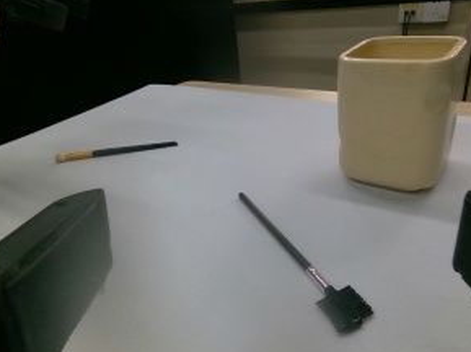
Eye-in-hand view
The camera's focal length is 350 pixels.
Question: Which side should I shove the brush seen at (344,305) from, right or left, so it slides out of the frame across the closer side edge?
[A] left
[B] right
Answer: A

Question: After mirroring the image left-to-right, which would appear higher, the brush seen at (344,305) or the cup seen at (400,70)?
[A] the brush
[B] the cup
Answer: B

